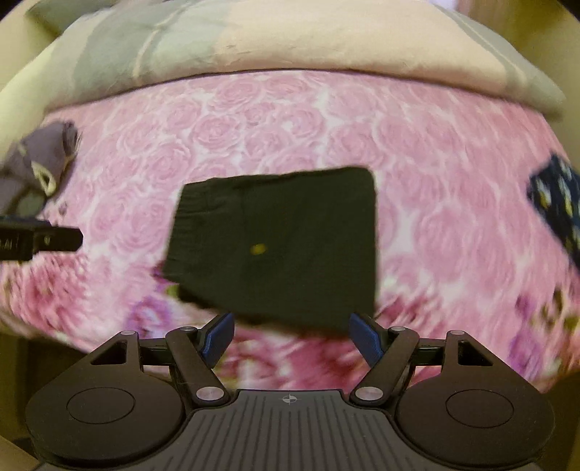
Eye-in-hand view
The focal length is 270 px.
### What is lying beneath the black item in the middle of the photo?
A pink, rose-patterned cloth is lying beneath the black item.

### Depth to the black garment located at x=283, y=250, please. Give it in inches. Just the number.
13.5

### Find the real distance, not the image one, between the bed located at x=435, y=203 and the black garment located at x=283, y=250. Give it in inches. Just the number.
11.8

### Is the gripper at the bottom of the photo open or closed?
The gripper is open.

### Am I right that the surface at x=255, y=79 is closer to the camera than the bed located at x=435, y=203, or not?
No.

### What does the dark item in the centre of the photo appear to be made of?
It appears to be made of fabric.

